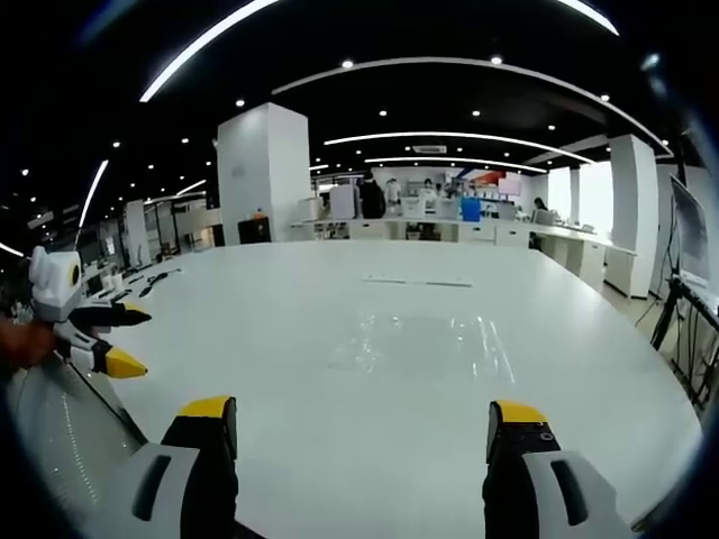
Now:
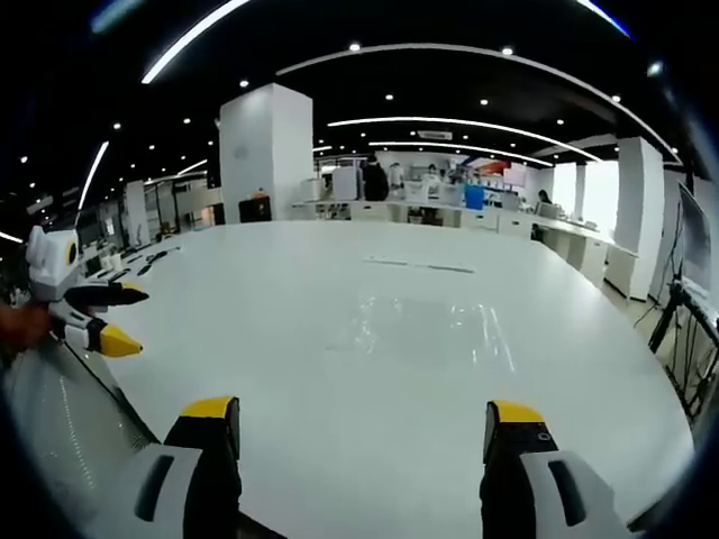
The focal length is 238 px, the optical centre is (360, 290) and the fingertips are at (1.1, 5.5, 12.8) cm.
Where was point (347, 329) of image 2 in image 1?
[347, 347]
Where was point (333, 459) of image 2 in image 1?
[331, 473]
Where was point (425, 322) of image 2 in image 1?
[424, 338]
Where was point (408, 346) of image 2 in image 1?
[408, 362]
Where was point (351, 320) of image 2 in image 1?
[350, 339]
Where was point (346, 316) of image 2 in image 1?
[345, 334]
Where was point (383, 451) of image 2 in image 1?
[383, 465]
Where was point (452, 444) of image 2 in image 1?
[452, 455]
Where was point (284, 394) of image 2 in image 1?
[284, 410]
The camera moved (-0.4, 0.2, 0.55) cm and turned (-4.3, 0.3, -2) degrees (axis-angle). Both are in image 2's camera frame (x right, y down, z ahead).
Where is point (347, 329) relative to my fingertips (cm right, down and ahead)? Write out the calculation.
Same point in image 1: (347, 347)
Lens distortion: small
Without the rotation = (347, 347) rotated by (4.3, -0.3, 2) degrees = (344, 328)
Parallax in x = 344 - 347 = -3 px, too small to triangulate
Depth ≈ 35.2 cm
Right of the camera = (x - centre x) * depth / focal length = (347 - 360) * 35.2 / 238 = -1.9 cm
Down from the camera = (y - centre y) * depth / focal length = (329 - 290) * 35.2 / 238 = 5.8 cm
Offset = (right, down, depth) - fingertips = (-1.9, 5.8, 35.2) - (1.1, 5.5, 12.8) = (-3.0, 0.3, 22.4) cm
Would the fingertips close on that exact spot? no
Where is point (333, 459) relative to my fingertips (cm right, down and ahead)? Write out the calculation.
Same point in image 1: (331, 473)
Lens distortion: too large to triangulate
Depth ≈ 16.7 cm
Right of the camera ≈ -2.3 cm
Down from the camera ≈ 14.6 cm
Offset = (right, down, depth) - fingertips = (-2.3, 14.6, 16.7) - (1.1, 5.5, 12.8) = (-3.4, 9.1, 3.9) cm
Would the fingertips close on that exact spot? no
